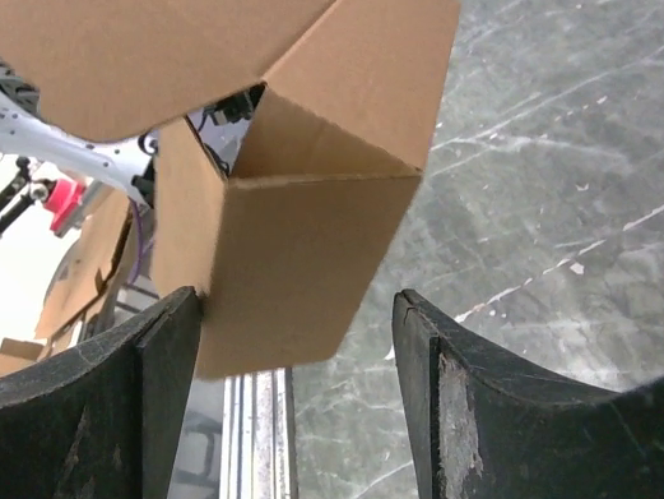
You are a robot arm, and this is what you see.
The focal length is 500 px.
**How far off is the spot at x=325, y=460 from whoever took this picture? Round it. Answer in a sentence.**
The spot at x=325, y=460 sits 39 cm from the camera.

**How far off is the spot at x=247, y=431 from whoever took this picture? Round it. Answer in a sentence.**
The spot at x=247, y=431 sits 46 cm from the camera.

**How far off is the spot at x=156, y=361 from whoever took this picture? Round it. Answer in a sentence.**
The spot at x=156, y=361 sits 13 cm from the camera.

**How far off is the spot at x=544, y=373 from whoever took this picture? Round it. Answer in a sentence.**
The spot at x=544, y=373 sits 8 cm from the camera.

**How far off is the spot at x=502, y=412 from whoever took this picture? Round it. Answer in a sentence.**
The spot at x=502, y=412 sits 8 cm from the camera.

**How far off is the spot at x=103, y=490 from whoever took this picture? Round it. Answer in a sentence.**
The spot at x=103, y=490 sits 10 cm from the camera.

